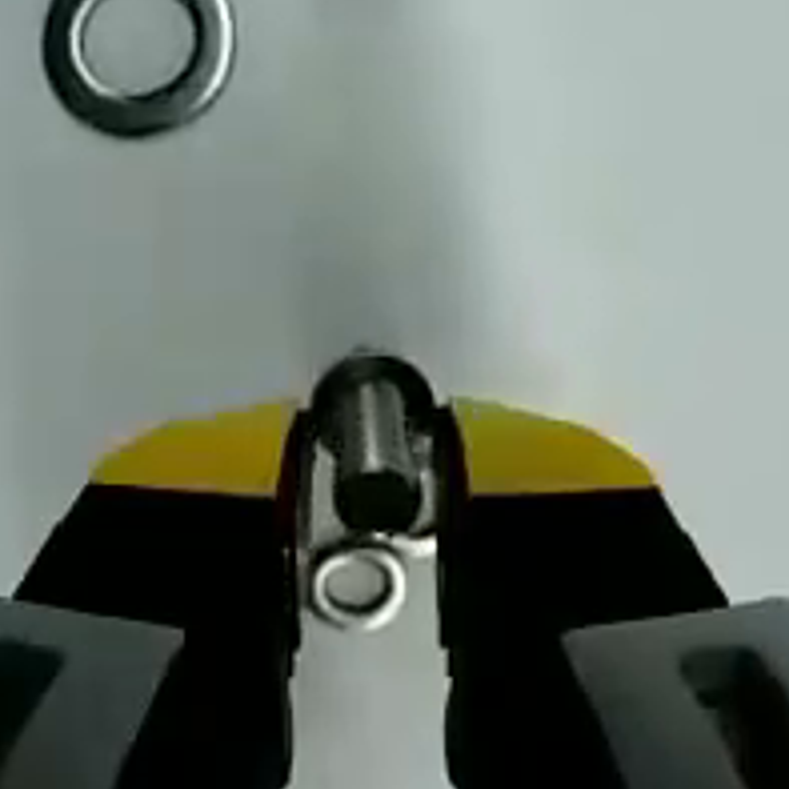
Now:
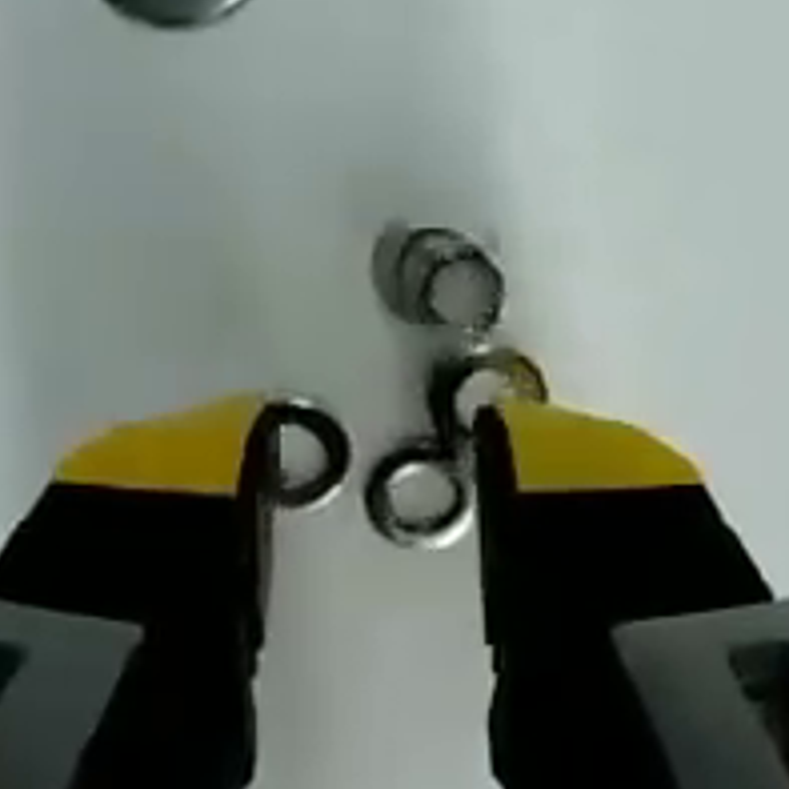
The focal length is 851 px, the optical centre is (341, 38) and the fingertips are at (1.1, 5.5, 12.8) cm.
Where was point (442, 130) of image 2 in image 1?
[390, 249]
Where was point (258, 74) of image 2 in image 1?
[213, 185]
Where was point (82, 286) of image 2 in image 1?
[44, 365]
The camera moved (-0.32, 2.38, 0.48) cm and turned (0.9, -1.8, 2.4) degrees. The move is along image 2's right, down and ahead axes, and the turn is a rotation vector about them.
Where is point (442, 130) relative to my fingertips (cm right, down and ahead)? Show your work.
Match in image 1: (390, 249)
Lens distortion: small
Without the rotation = (390, 249) rotated by (-0.9, 1.8, -2.4) degrees = (426, 261)
Parallax in y = 261 - 130 = 131 px
Pixels from centre = 261 - 38 = 223 px
Depth = (focal length * move down - pixels from centre * move ahead) / parallax = (851 * 2.38 - 223 * 0.48) / 131 = (2025.38 - 107.04) / 131 = 1918.34 / 131 = 14.6 cm
Right of the camera = (x - centre x) * depth / focal length = (442 - 341) * 14.6 / 851 = 1.7 cm
Down from the camera = (y - centre y) * depth / focal length = (130 - 38) * 14.6 / 851 = 1.6 cm
Offset = (right, down, depth) - fingertips = (1.7, 1.6, 14.6) - (1.1, 5.5, 12.8) = (0.6, -3.9, 1.8) cm
Would closing now pinch that exact spot? no
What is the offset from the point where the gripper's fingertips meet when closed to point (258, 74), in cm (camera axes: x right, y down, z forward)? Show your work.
Match in image 1: (213, 185)
Lens distortion: small
Without the rotation = (213, 185) rotated by (-0.9, 1.8, -2.4) degrees = (246, 203)
Parallax in y = 203 - 74 = 129 px
Pixels from centre = 203 - 38 = 165 px
Depth = (focal length * move down - pixels from centre * move ahead) / parallax = (851 * 2.38 - 165 * 0.48) / 129 = (2025.38 - 79.2) / 129 = 1946.18 / 129 = 15.1 cm
Right of the camera = (x - centre x) * depth / focal length = (258 - 341) * 15.1 / 851 = -1.5 cm
Down from the camera = (y - centre y) * depth / focal length = (74 - 38) * 15.1 / 851 = 0.6 cm
Offset = (right, down, depth) - fingertips = (-1.5, 0.6, 15.1) - (1.1, 5.5, 12.8) = (-2.6, -4.9, 2.3) cm
Would closing now pinch that exact spot? no
